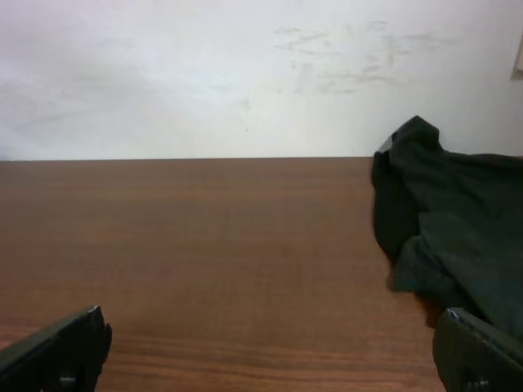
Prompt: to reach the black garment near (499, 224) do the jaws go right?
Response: yes

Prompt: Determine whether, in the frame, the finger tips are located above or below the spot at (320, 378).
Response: Above.

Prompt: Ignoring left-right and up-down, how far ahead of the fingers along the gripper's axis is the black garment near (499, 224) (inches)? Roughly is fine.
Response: Approximately 10 inches.

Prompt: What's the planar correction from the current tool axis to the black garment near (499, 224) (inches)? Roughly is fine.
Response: 10 inches right and 5 inches down.

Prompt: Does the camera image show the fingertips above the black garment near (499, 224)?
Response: No.

